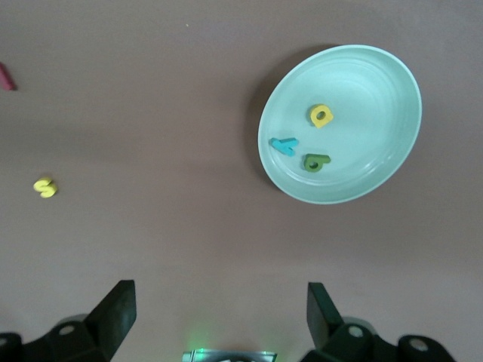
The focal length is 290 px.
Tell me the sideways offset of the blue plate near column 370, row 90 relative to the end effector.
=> right by 0.163 meters
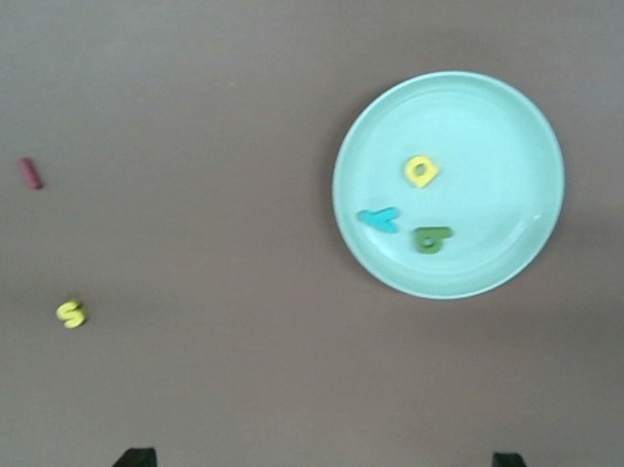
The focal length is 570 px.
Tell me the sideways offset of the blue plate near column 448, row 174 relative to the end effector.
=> right by 0.087 meters
